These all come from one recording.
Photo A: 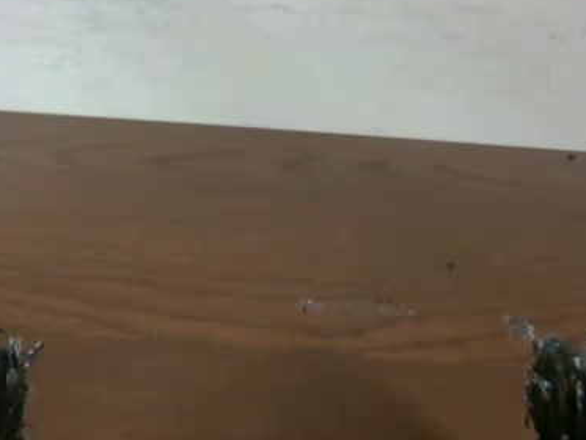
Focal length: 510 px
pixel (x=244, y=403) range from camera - 0.287 meters
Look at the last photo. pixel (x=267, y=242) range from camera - 0.418 meters
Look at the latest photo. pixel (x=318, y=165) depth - 0.542 meters
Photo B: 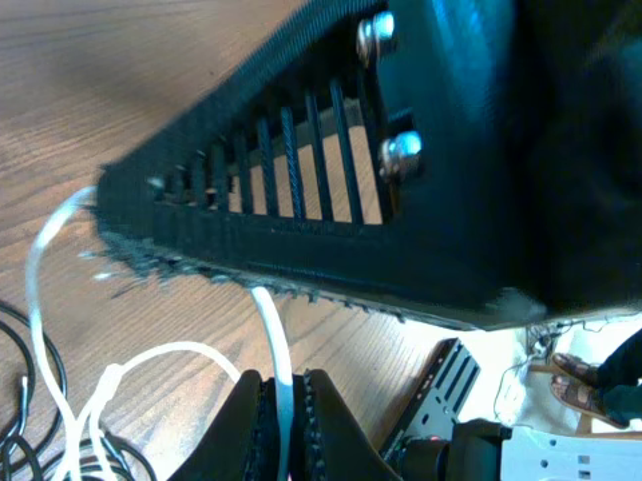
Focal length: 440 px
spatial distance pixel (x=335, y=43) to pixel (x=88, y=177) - 0.412 meters
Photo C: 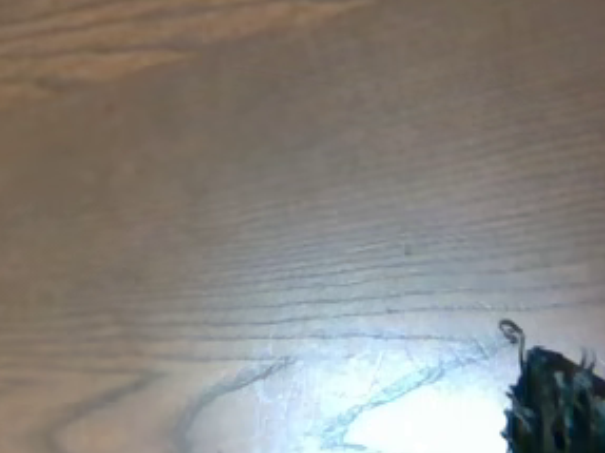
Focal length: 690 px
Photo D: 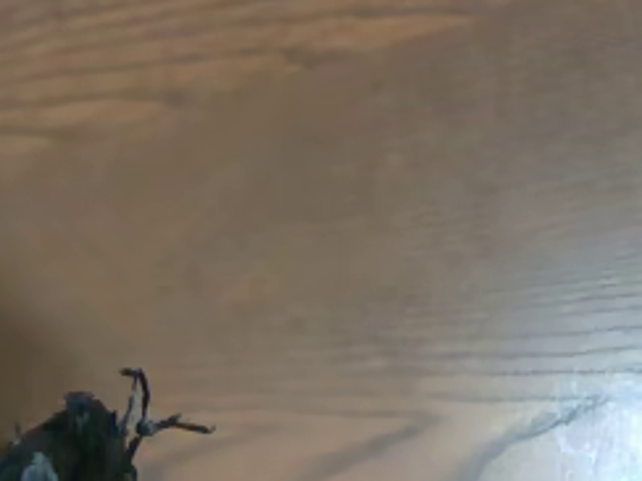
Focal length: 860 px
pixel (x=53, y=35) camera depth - 0.515 meters
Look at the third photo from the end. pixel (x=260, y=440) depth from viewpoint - 0.072 meters
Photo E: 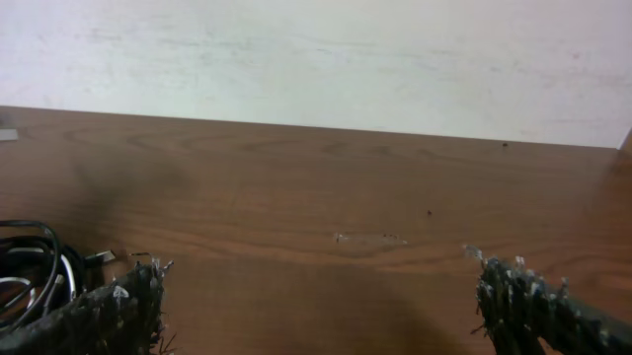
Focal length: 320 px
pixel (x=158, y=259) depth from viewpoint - 0.314 meters
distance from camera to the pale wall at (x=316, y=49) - 0.547 meters
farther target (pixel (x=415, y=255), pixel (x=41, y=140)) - pixel (x=41, y=140)
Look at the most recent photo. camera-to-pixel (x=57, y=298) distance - 0.254 meters
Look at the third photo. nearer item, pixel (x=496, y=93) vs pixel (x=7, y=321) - pixel (x=496, y=93)
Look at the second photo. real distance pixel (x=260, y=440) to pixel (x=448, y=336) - 0.622 meters
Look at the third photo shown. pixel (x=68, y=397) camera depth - 0.429 meters
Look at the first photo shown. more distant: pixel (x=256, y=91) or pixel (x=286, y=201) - pixel (x=256, y=91)
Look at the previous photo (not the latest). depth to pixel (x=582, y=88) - 0.353 meters
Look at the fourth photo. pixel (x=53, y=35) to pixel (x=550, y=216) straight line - 0.310 meters
